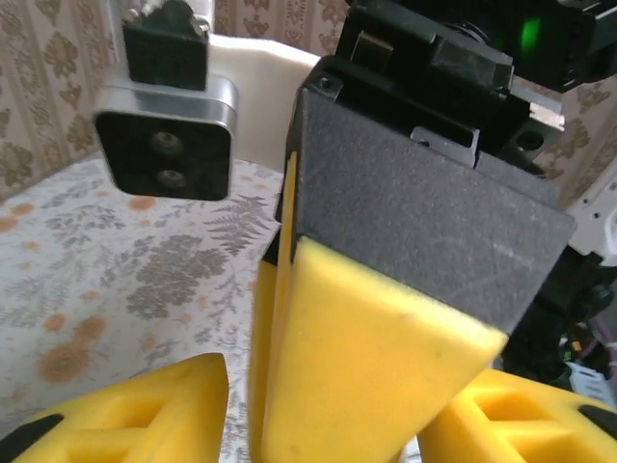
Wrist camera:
The camera sees pixel 215,258 at a depth of 51.4 centimetres.
Taking depth into account, pixel 576,53 and pixel 372,379 are 16.7 centimetres apart.
Relative to the camera, pixel 265,307 sits at a depth of 12.1 centimetres.
When pixel 372,379 and pixel 576,53 are compared by camera distance, the farther is pixel 576,53.
Of the two, pixel 472,102 and pixel 542,22, the farther is pixel 542,22.
Pixel 423,86 and pixel 472,102 sit about 1.2 centimetres from each other.
